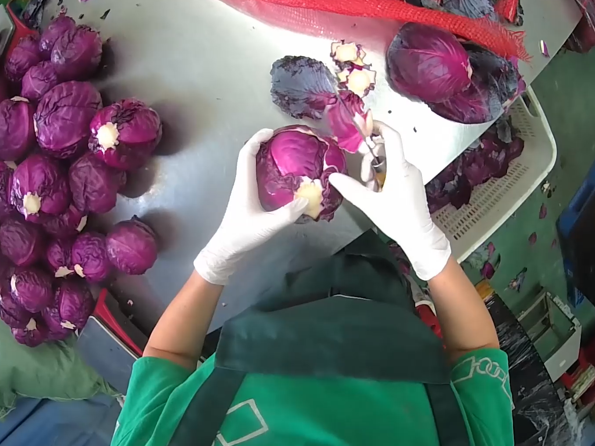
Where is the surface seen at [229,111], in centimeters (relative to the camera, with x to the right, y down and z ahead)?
(-10.0, -16.7, 37.1)

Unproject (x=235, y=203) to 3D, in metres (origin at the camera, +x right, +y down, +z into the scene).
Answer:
(-0.070, -0.022, 0.301)

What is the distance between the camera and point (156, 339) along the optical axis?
0.943 ft

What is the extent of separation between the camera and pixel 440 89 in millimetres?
306

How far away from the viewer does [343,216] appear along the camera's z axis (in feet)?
1.38

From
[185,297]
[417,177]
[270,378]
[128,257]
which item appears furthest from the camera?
[128,257]

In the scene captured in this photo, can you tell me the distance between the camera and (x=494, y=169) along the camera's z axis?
0.69 meters

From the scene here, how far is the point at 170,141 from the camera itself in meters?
0.40

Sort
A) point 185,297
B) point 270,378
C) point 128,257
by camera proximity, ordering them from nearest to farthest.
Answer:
1. point 270,378
2. point 185,297
3. point 128,257

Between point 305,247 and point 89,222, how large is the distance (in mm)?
453

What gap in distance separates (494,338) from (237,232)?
34.9 cm

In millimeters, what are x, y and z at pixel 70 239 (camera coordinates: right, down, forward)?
(-451, 39, 400)

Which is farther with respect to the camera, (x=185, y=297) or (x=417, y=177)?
(x=185, y=297)

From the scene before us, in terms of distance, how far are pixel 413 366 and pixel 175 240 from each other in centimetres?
43.4

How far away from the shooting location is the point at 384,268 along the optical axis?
46.3cm

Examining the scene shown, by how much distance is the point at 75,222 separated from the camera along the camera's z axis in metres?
0.38

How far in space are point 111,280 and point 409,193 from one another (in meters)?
0.60

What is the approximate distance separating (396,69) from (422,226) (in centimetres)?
22.4

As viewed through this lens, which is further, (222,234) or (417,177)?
(222,234)

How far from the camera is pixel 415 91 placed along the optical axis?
0.33m

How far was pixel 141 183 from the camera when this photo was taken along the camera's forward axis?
420 millimetres

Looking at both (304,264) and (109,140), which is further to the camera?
(304,264)

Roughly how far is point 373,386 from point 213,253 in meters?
0.22
